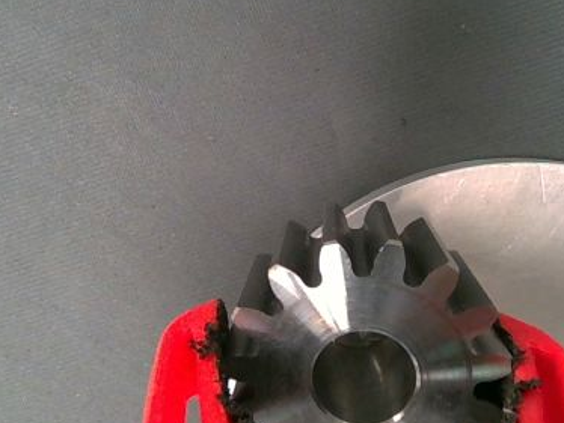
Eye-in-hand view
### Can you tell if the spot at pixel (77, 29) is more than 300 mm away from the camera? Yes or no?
no

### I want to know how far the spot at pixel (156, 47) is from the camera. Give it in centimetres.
13.0 cm

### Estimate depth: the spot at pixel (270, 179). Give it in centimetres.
13.6 cm

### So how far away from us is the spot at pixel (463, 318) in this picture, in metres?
0.083 m

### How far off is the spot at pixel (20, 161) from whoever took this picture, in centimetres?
13.8 cm

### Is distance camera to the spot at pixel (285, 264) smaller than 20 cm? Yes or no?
yes

